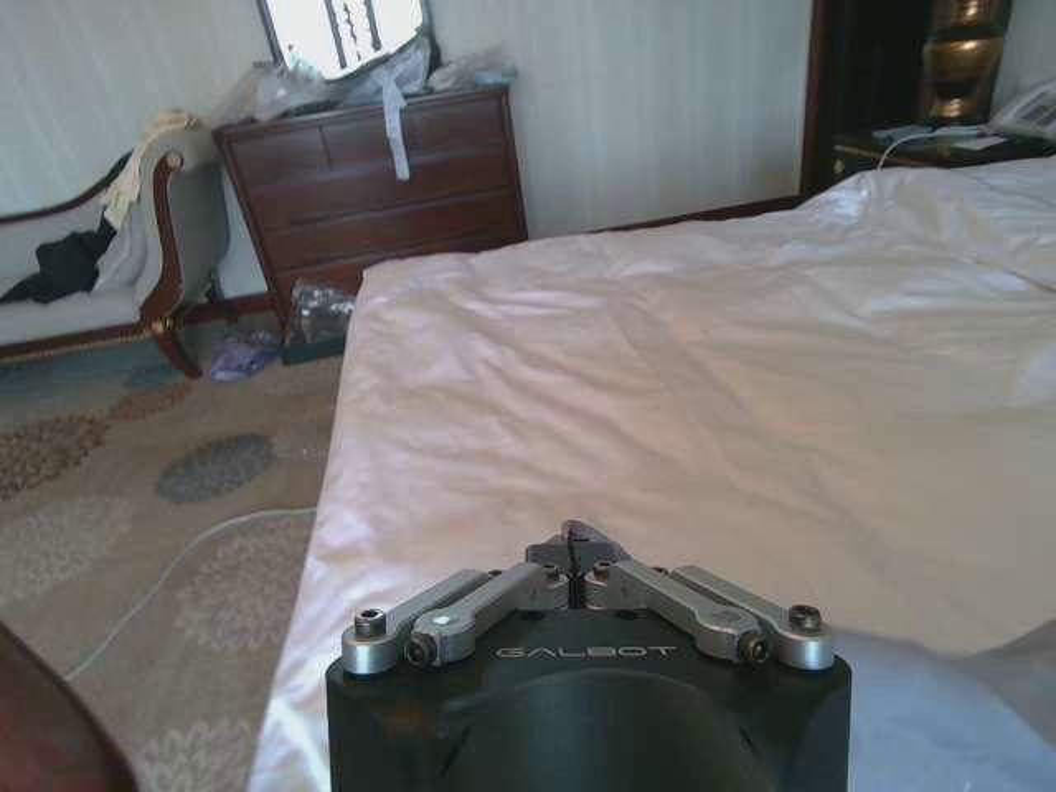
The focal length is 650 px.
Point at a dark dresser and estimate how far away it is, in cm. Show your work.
Pixel: (327, 210)
Endpoints: (250, 226), (511, 135)
Span in pixels = √((511 - 250)² + (226 - 135)²) = 276 px
Physical span ≈ 115.5 cm
Distance from the camera = focal length · physical span / span in pixels = 650 · 115.5 / 276 = 272.0 cm
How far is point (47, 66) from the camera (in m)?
2.73
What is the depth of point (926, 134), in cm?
200.9
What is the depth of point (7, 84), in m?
2.74
